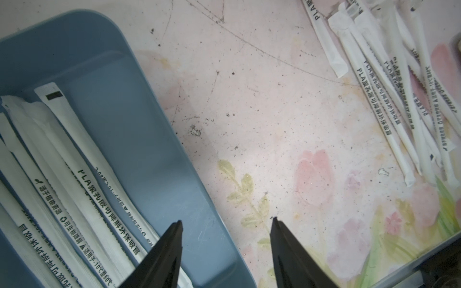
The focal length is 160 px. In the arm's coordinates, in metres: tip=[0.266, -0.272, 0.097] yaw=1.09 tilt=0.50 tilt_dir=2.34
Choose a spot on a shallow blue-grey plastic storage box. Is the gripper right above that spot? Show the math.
Shallow blue-grey plastic storage box: at (74, 51)
Where the gripper would land: (215, 191)
Offset right in the picture ≈ -0.120 m
Offset up in the picture ≈ 0.121 m
Picture right, in the arm's axes = (cos(yaw), sin(yaw)) = (cos(1.09), sin(1.09)) = (0.462, 0.887)
Picture up, in the arm's axes = (-sin(yaw), cos(yaw)) = (-0.887, 0.462)
Move = offset right × picture right + offset up × picture up = -0.120 × (0.462, 0.887) + 0.121 × (-0.887, 0.462) = (-0.163, -0.051) m
Goal = tip + move = (0.266, -0.272) + (-0.163, -0.051) = (0.103, -0.323) m
Length of the move = √((-0.163)² + (-0.051)²) = 0.171 m
Lined up (within 0.02 m)? 0.171 ≥ 0.02, so no
